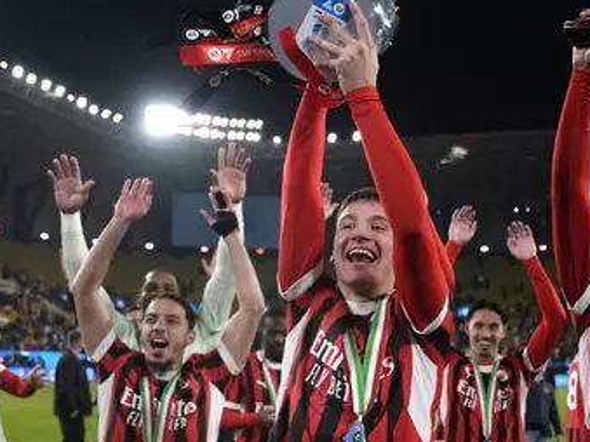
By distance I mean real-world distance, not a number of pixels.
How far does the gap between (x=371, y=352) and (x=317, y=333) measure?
0.20 metres

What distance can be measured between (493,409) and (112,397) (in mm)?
3321

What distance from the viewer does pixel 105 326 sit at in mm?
5227

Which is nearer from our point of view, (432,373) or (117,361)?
(432,373)

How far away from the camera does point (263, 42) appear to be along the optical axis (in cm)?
414

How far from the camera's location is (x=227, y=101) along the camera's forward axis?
142 feet

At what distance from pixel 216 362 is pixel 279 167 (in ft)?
128

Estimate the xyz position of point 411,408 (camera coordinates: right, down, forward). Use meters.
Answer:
(0.38, 0.61, 3.17)

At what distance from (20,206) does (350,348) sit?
42205 mm

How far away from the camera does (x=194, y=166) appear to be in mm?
44848

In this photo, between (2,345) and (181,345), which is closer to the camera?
(181,345)

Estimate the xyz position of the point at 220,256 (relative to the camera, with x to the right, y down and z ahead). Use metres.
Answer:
(-0.43, 0.20, 5.67)

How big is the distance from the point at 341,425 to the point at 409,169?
0.86 meters

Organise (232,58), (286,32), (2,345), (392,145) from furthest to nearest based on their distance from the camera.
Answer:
(2,345) → (232,58) → (286,32) → (392,145)

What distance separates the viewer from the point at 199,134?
4468 centimetres

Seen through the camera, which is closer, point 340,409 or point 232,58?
point 340,409

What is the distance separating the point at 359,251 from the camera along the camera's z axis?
318 centimetres

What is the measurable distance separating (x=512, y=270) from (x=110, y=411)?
3871 centimetres

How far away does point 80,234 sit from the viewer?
5.41 m

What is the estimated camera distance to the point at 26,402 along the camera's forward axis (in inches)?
1010

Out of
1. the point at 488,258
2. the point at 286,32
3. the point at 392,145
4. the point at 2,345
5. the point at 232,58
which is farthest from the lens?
the point at 488,258

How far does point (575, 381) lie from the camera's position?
28.7ft

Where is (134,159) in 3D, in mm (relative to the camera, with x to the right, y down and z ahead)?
(-7189, -2779, 44515)
